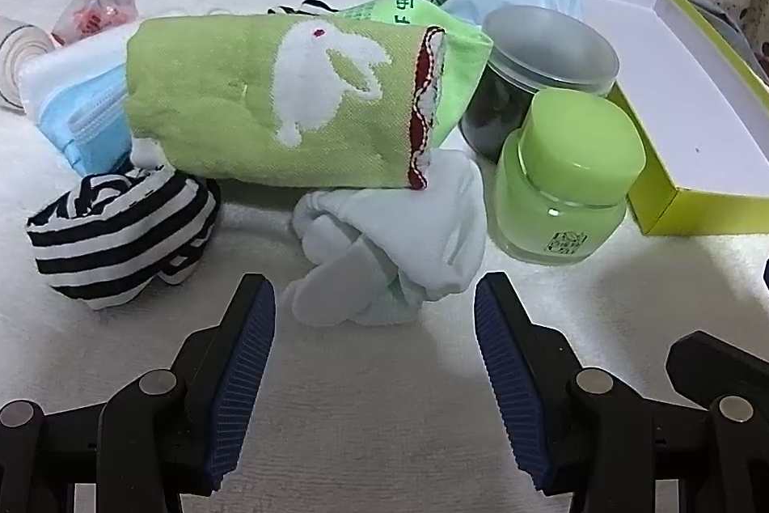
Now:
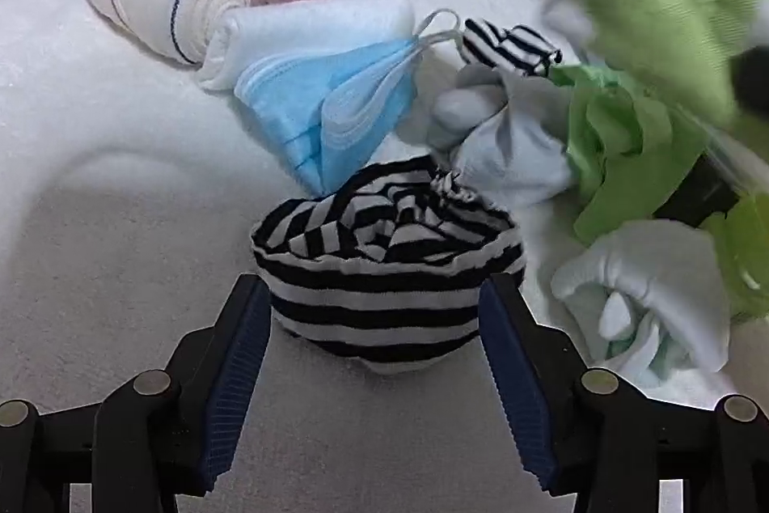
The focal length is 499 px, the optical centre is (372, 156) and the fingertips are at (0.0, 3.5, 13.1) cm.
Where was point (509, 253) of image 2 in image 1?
[152, 194]
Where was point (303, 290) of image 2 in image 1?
[42, 249]
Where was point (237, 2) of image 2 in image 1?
[33, 55]
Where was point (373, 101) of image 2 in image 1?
[115, 103]
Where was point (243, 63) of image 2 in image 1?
[38, 99]
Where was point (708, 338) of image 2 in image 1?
[429, 255]
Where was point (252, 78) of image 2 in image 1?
[43, 108]
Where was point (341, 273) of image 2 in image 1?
[54, 231]
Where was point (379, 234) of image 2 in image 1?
[74, 199]
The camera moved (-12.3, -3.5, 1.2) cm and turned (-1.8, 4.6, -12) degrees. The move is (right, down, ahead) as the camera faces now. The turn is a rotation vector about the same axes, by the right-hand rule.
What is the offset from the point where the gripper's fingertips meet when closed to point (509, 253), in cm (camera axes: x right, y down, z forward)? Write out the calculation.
Same point in image 1: (152, 194)
Lens distortion: significant, but it mostly cancels in the depth
With the camera's turn undone = (152, 194) rotated by (1.8, -4.6, 12) degrees = (101, 127)
Shift in x = 101 - 509 = -408 px
Pixels from centre = 101 - 372 = -271 px
Depth = (focal length × move right - pixels from centre × move ahead) / shift = (499 × (-12.3) - (-271) × 1.2) / (-408) = (-6137.7 - (-325.2)) / (-408) = -5812.5 / (-408) = 14.2 cm
Right of the camera ≈ 4.1 cm
Down from the camera ≈ 2.9 cm
From the fingertips = (right, down, depth) - fingertips = (4.1, 2.9, 14.2) - (0.0, 3.5, 13.1) = (4.1, -0.6, 1.1) cm
Between the fingers? maybe
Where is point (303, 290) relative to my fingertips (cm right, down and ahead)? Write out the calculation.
Same point in image 1: (42, 249)
Lens distortion: too large to triangulate
Depth by eye ≈ 13.6 cm
Right of the camera = (x - centre x) × depth / focal length = (303 - 372) × 13.6 / 499 = -1.9 cm
Down from the camera = (y - centre y) × depth / focal length = (290 - 156) × 13.6 / 499 = 3.7 cm
From the fingertips = (right, down, depth) - fingertips = (-1.9, 3.7, 13.6) - (0.0, 3.5, 13.1) = (-1.9, 0.2, 0.5) cm
Between the fingers? yes
